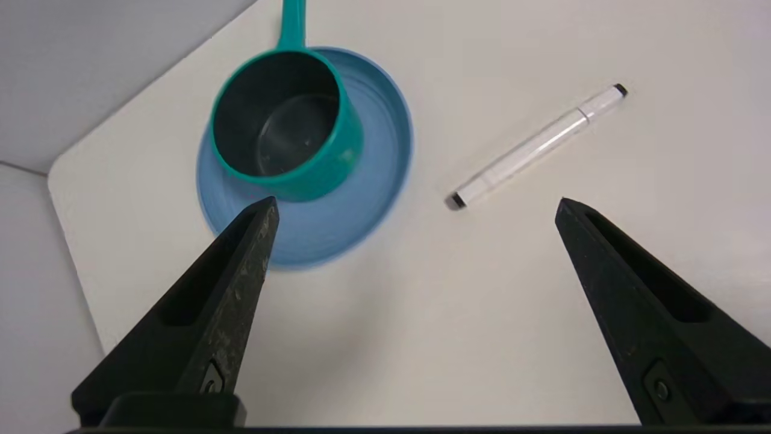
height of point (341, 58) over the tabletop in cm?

about 2.3 centimeters

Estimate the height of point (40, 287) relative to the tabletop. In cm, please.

about 3.9 centimeters

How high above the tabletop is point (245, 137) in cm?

about 3.2 centimeters

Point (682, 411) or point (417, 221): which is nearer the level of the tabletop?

point (417, 221)

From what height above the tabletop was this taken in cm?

about 31.0 centimeters

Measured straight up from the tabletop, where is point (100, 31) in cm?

about 7.0 centimeters

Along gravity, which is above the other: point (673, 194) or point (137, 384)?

point (137, 384)

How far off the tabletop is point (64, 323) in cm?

about 2.7 centimeters

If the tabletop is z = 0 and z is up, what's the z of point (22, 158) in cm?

about 2.8 centimeters

